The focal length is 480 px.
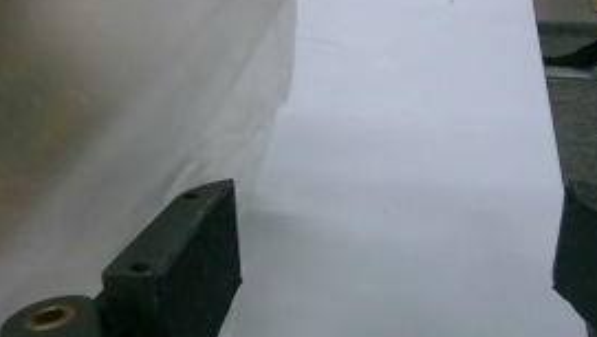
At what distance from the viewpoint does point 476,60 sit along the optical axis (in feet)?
0.76

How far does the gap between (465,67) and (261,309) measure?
0.505 ft

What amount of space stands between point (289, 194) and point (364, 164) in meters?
0.03

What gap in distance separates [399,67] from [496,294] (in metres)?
0.13

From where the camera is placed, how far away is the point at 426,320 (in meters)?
0.14

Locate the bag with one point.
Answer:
(78, 102)

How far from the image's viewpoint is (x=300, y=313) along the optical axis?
0.15m

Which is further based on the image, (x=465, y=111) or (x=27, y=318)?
(x=465, y=111)

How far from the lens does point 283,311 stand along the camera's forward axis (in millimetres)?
153

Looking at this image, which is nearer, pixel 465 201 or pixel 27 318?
pixel 27 318

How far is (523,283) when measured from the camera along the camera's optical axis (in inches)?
5.77

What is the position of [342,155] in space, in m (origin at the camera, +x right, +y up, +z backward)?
(0.019, 0.005, -0.199)

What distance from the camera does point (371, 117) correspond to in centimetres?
21.3

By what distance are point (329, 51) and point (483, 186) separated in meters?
0.12

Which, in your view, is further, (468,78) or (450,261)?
(468,78)

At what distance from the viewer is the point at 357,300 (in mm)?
152

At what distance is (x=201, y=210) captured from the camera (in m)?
0.09

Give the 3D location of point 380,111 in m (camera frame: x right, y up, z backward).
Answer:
(0.038, 0.026, -0.215)
